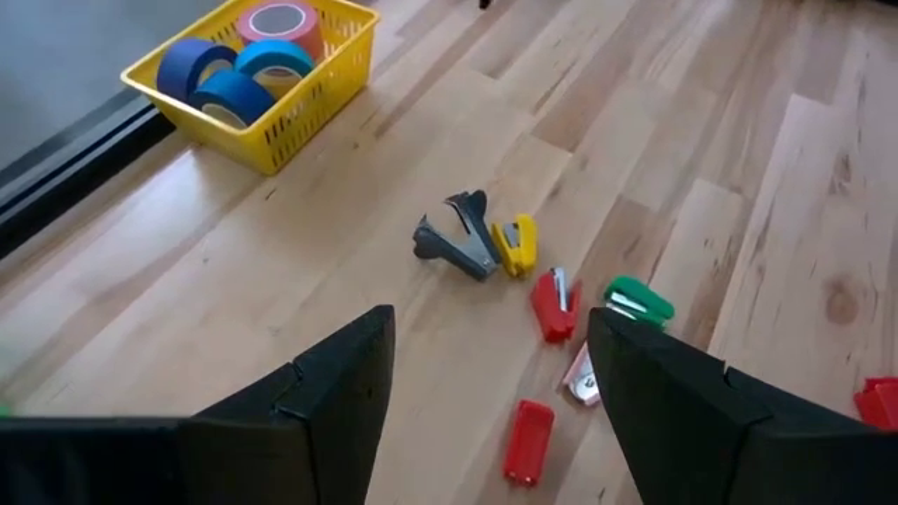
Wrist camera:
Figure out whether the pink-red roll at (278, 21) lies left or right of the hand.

Left

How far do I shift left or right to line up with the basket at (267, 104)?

Left 0.132 m

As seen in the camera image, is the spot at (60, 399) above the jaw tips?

No

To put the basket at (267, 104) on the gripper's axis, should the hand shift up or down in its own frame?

Up

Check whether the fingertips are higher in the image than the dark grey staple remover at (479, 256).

No

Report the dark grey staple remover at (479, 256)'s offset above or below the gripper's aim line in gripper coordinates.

Down 0.040 m

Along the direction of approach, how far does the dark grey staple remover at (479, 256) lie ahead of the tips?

About 0.169 m

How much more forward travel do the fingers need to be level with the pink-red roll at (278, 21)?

About 0.286 m

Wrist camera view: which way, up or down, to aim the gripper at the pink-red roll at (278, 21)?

Up

